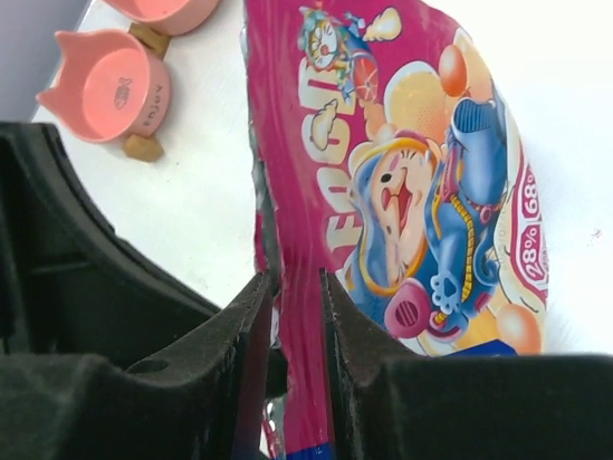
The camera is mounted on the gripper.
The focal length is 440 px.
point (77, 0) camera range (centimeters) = 59
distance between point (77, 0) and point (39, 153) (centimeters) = 60
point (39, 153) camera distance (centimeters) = 11
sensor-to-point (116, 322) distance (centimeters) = 13
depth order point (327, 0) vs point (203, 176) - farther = point (203, 176)
